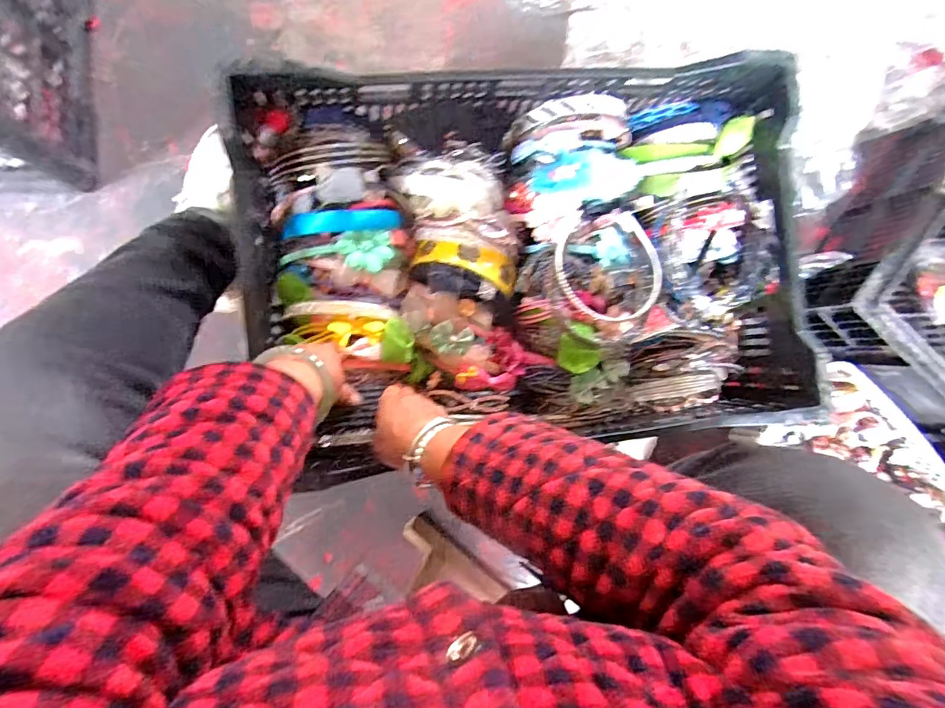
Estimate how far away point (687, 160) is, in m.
0.552
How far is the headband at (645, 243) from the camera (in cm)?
53.7
